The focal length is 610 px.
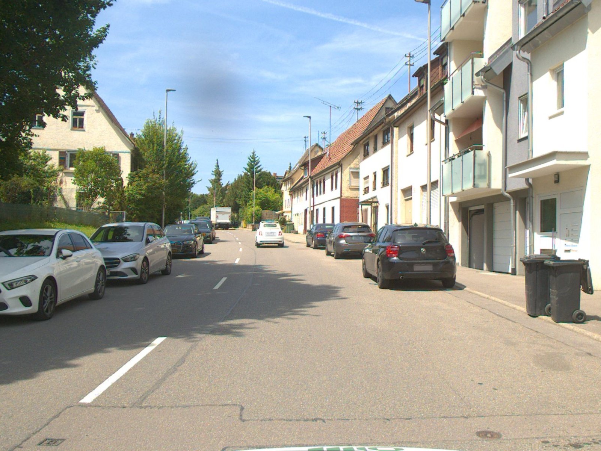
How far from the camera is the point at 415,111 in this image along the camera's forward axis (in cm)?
2887

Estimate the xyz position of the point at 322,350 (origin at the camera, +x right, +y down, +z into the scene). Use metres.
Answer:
(0.27, 1.44, 7.34)

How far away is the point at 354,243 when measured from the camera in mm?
24064

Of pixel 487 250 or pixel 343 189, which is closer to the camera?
pixel 487 250

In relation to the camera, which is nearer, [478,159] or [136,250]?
[136,250]

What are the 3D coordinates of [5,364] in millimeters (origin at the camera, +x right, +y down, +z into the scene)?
(-3218, 1444, 6761)

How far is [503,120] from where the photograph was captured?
1855cm

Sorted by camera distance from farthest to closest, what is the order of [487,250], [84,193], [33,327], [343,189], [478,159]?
[343,189] → [84,193] → [487,250] → [478,159] → [33,327]

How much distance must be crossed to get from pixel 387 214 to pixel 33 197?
1886 centimetres

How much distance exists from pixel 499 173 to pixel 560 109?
4472 millimetres

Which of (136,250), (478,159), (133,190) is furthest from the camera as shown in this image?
(133,190)

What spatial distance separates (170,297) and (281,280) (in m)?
4.04

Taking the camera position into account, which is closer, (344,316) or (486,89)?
(344,316)

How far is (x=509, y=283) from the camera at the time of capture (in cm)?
1473

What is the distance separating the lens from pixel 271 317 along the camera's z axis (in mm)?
10050

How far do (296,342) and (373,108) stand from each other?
41758mm

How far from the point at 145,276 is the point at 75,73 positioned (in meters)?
8.72

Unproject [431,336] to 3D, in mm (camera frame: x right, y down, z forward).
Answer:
(1749, 1414, 8065)

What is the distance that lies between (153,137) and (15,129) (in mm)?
21416

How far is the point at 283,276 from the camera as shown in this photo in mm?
17414

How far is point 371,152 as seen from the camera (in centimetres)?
3920

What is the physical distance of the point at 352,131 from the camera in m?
50.6

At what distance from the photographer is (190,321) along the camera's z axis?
9707mm
